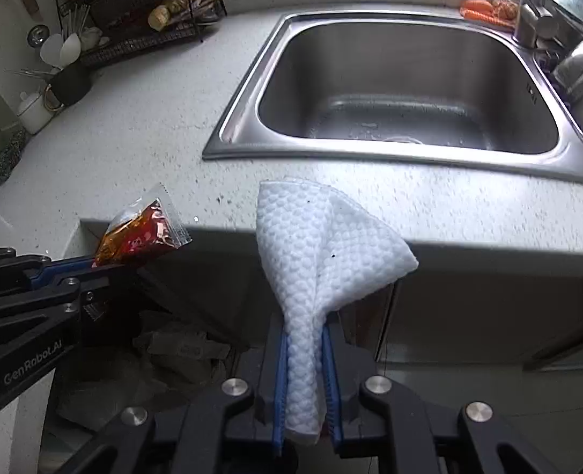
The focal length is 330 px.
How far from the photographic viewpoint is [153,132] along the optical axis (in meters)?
0.398

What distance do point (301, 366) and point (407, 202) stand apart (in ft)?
0.724

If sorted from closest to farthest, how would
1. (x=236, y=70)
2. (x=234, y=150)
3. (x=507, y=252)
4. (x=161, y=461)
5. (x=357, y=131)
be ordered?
(x=161, y=461)
(x=507, y=252)
(x=234, y=150)
(x=236, y=70)
(x=357, y=131)

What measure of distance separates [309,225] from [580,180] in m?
0.355

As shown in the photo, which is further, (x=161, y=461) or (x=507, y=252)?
(x=507, y=252)

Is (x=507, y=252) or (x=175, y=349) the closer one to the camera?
(x=507, y=252)

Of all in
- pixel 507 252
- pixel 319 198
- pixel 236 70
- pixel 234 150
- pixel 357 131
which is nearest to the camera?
pixel 319 198

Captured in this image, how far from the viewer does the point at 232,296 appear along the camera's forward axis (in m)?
0.552

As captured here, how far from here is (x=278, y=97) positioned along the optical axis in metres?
0.449

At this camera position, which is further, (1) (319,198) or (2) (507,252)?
(2) (507,252)

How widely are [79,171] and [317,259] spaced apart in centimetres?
42.4

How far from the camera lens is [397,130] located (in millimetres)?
604

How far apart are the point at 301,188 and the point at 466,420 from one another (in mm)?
113

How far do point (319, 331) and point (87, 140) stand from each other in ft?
1.630

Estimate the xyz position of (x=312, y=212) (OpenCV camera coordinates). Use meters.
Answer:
(0.009, -0.010, 0.137)

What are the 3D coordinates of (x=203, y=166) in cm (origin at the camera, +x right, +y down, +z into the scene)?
(-9.7, -7.8, 34.6)

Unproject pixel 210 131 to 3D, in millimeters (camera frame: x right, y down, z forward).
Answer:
(-99, -129, 377)

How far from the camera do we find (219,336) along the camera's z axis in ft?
2.555

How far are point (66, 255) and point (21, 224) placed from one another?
5.69 inches

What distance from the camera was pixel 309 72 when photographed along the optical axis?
570mm

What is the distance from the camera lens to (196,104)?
16.27 inches

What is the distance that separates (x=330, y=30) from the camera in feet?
1.728

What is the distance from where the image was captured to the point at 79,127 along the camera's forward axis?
460 millimetres
